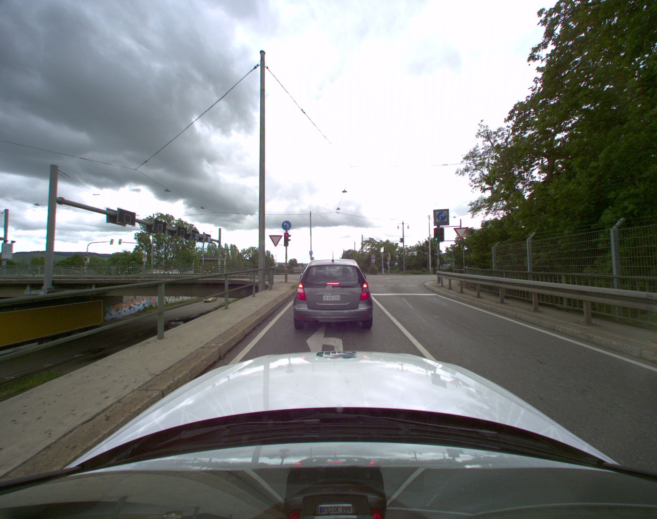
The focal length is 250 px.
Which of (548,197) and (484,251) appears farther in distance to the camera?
(484,251)

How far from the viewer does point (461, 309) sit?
7645 mm

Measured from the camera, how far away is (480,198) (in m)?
19.4

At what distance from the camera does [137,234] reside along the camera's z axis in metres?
70.6

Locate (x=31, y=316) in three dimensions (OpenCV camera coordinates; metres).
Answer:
(-27.66, 5.29, 22.52)

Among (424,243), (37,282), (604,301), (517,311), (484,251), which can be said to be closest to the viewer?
(604,301)

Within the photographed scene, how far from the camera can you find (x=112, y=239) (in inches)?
1777

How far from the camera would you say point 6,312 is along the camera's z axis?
20.8 metres

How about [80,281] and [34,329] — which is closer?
[80,281]

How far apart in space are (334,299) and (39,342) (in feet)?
110

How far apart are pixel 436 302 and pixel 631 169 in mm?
7332

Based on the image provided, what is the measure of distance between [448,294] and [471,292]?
1080 millimetres

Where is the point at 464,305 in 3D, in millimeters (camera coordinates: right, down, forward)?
(4426, 1562, 8244)

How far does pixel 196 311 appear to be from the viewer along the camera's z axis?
147 ft

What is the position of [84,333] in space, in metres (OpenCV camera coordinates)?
(-27.64, 8.22, 27.28)

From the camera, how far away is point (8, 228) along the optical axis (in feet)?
128

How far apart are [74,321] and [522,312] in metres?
38.5

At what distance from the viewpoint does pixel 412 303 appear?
859 cm

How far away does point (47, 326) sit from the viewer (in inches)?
934

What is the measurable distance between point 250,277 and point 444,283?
46.8 feet

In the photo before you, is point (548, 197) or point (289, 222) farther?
point (289, 222)

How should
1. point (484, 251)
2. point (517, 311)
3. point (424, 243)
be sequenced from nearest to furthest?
point (517, 311) → point (484, 251) → point (424, 243)

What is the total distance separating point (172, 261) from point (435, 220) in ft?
261
